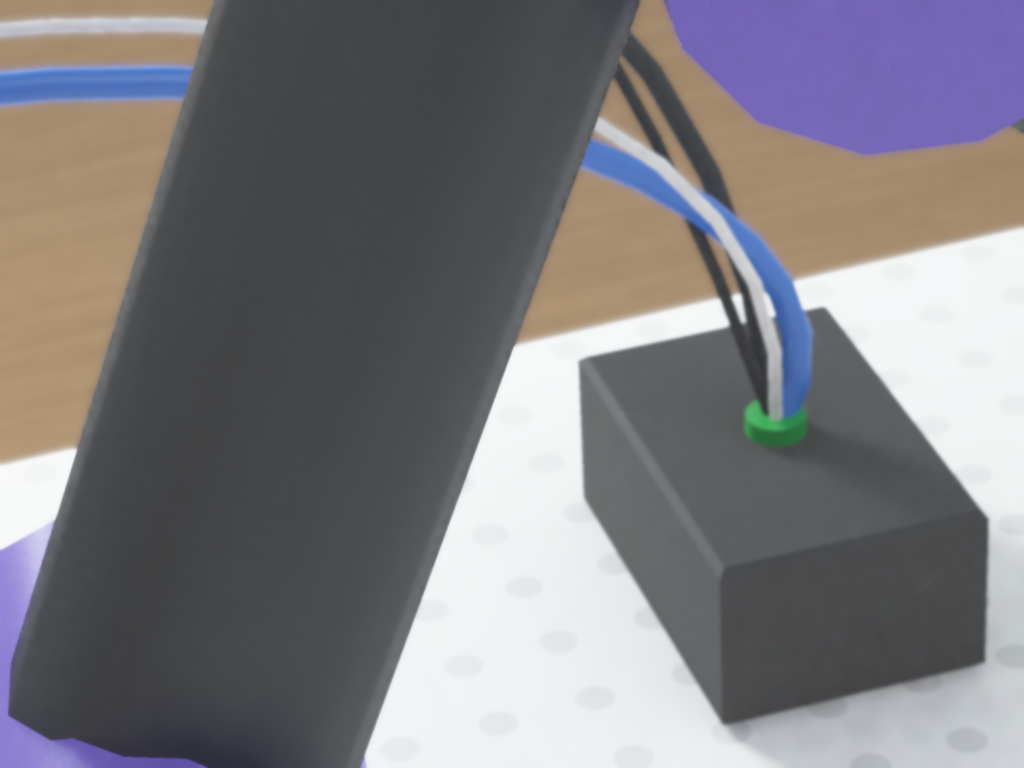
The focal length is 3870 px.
Input: camera to the spot at <49, 92> distance pls
Output: Roughly 868 mm.
Input: camera to the spot at <900, 677> distance pls
Output: Roughly 964 mm.
Input: camera to the spot at <794, 579> distance pls
Output: Roughly 937 mm.
Input: camera to the spot at <251, 119> distance pls
Output: Roughly 622 mm.
Input: camera to the spot at <629, 286> distance pls
Output: Roughly 2349 mm.
Input: camera to the spot at <722, 291> distance pls
Output: Roughly 960 mm.
Input: Where along the depth axis is the spot at <587, 389>, counting from the camera?
Output: Roughly 1012 mm.
Input: What's the 3D distance the spot at <251, 119> to the spot at <49, 92>?
Output: Roughly 254 mm.
